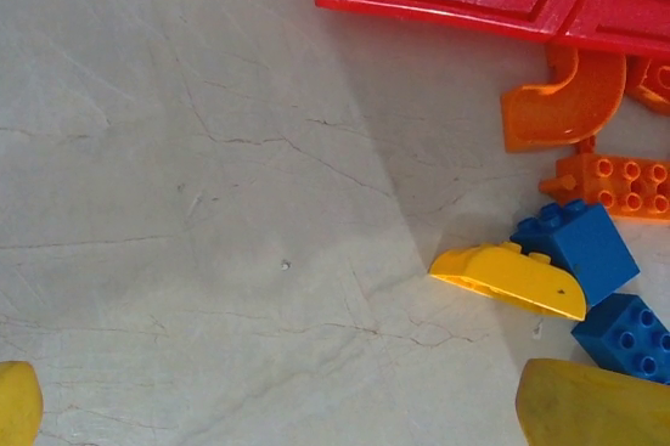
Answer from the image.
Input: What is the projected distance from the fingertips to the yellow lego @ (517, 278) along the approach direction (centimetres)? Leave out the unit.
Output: 10.7
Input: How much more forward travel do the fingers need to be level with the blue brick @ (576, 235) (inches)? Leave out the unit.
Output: 4.8
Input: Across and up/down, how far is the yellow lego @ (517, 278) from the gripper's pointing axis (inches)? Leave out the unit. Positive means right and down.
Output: 4.2, 1.9
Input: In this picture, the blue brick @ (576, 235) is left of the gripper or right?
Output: right
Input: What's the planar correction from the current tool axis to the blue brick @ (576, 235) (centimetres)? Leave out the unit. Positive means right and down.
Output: 14.0, 3.6
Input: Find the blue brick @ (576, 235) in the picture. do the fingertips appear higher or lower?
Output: lower
